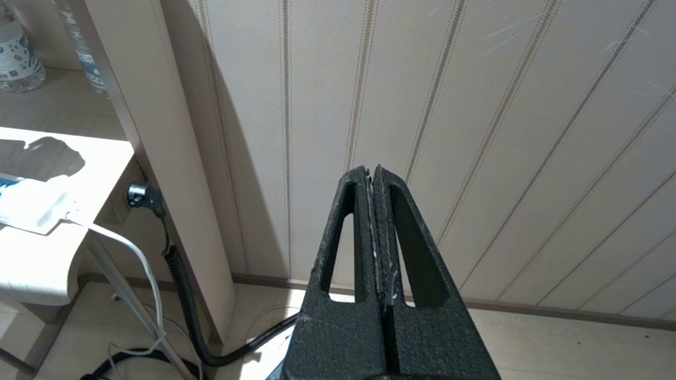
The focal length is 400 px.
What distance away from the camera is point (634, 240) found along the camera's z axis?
853 mm

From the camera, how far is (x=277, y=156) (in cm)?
87.1

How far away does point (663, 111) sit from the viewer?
0.620 metres

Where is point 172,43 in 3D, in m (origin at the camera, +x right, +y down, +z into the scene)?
(-0.281, -0.248, 0.685)

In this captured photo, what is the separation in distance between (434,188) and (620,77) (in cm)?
37.5

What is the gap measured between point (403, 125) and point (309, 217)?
15.40 inches

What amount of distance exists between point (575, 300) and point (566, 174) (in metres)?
0.513

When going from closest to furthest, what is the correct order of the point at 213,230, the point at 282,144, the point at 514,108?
the point at 514,108, the point at 282,144, the point at 213,230

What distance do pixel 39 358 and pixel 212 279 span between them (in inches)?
28.06

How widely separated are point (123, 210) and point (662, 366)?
1.490 m

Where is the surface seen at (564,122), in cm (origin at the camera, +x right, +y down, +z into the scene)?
(37.5, -11.2, 67.1)

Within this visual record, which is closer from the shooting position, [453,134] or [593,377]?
[453,134]

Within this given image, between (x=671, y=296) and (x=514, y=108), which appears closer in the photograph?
(x=514, y=108)

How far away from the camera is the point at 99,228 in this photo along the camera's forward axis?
1.640ft

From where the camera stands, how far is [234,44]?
672 millimetres

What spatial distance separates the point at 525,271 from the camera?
3.372 ft

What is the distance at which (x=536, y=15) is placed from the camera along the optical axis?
1.809ft

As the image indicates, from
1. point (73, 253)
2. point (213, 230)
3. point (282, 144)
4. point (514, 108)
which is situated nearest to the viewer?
point (73, 253)

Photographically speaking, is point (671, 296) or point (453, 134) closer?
point (453, 134)

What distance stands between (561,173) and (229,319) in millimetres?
1051

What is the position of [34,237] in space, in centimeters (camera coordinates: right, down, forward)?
(-36.6, 5.8, 48.2)

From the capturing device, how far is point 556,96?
0.638 m

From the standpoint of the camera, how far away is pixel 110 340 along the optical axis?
1300 mm
